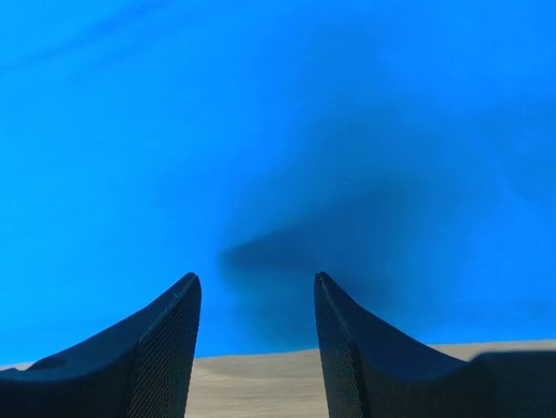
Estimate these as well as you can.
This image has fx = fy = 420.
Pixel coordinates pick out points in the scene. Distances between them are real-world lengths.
Going straight from point (248, 86) to point (498, 86) covers 2.9 inches.
From the look of it, point (86, 207) is 6.8 inches from the camera.
The scene depth at point (514, 133) is 4.9 inches.
Of point (113, 315) and point (498, 86), the one nearer the lens is point (498, 86).
Looking through the camera, point (107, 71) is about 5.9 inches away.
